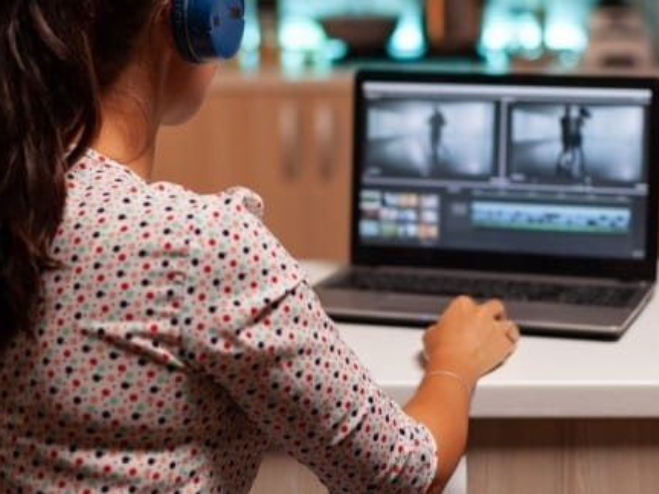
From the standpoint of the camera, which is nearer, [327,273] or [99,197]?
[99,197]

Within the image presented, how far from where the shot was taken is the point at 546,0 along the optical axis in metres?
4.89

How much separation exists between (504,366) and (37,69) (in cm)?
78

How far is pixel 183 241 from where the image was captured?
125 cm

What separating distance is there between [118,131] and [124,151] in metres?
0.02

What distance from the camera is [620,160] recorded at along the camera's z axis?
2.14 meters

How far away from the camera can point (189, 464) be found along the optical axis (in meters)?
1.33

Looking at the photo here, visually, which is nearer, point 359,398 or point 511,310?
point 359,398

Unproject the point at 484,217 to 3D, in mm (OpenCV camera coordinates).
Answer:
(216, -41, 2202)

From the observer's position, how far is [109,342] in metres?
1.26

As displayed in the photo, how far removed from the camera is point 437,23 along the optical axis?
472 centimetres

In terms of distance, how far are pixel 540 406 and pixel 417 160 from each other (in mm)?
541

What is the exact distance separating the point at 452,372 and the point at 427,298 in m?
0.43

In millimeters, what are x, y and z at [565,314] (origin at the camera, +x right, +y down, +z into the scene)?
(298, 86, 2002)

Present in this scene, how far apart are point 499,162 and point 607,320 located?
1.06 ft

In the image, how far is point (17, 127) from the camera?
1251mm

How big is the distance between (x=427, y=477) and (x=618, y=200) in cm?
83

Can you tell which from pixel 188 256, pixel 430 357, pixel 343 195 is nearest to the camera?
pixel 188 256

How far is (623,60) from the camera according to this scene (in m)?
4.52

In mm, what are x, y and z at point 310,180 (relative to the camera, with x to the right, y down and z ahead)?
(-55, -190, 4529)

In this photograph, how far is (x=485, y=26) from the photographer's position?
4915 mm

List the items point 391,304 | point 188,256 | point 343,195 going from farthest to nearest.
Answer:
point 343,195, point 391,304, point 188,256
